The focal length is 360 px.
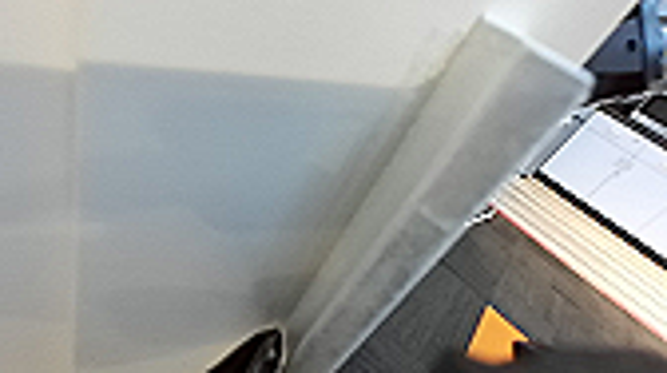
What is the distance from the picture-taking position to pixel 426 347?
1445 mm

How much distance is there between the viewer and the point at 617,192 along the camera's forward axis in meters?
2.85

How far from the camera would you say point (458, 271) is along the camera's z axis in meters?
1.91

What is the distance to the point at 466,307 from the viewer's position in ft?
5.65

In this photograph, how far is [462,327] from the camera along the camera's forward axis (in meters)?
1.61

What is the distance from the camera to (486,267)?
2034mm
